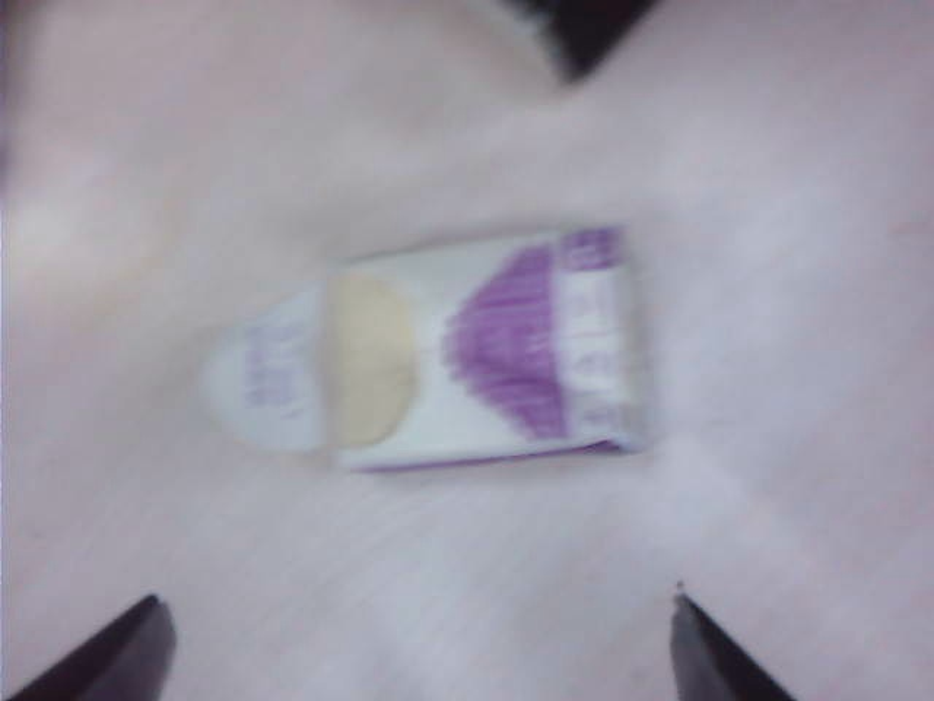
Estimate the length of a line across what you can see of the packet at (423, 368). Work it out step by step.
Physical size ≈ 5.2 cm
Endpoints: (414, 250), (431, 465)
Apparent size = √((431 - 414)² + (465 - 250)²) = 216 px
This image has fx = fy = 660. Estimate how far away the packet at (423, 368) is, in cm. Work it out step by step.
Depth = focal length × physical size / apparent size = 660 × 5.2 / 216 = 15.9 cm
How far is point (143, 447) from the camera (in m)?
0.22
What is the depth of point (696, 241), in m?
0.16
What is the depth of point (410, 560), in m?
0.18
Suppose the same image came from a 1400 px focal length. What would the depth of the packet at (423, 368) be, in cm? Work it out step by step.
Depth = focal length × physical size / apparent size = 1400 × 5.2 / 216 = 33.7 cm
